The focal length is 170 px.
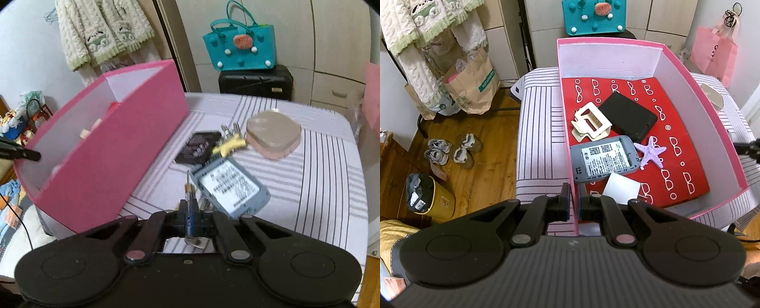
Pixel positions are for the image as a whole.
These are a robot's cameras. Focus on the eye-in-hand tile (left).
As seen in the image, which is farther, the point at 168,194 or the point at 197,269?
the point at 168,194

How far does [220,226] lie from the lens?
8.0cm

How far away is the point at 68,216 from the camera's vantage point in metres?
0.156

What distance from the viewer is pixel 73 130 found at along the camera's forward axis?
1.049ft

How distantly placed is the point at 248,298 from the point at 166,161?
242 millimetres

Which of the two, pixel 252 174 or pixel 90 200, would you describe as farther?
pixel 252 174

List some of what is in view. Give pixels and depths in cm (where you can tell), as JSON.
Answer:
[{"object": "keys", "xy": [189, 189]}, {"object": "counter", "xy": [320, 166], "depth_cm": 19.3}]

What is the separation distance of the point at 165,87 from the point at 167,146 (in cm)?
9.6

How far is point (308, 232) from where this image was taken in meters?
0.148

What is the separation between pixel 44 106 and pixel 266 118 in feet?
4.974

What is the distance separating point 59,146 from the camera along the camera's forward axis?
0.295 metres

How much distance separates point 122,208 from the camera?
0.231 metres

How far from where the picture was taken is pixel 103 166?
7.46 inches

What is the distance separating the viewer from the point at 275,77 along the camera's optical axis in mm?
646

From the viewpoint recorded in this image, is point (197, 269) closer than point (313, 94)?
Yes

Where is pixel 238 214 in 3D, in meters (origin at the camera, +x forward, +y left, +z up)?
(0.182, -0.055, -0.055)

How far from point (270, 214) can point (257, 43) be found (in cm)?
74.0

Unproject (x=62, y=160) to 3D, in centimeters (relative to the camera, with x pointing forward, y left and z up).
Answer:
(30.8, 26.6, 0.8)
